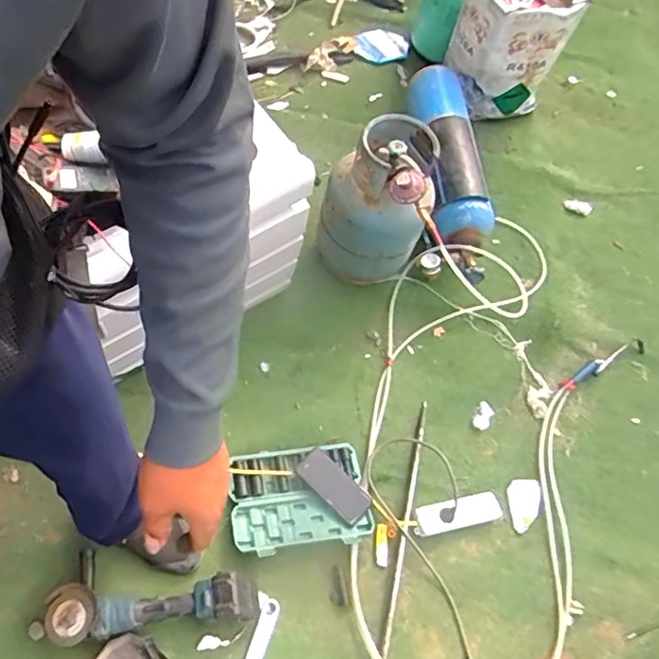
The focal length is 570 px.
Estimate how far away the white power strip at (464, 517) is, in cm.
123.8
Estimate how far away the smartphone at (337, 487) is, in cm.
124.4
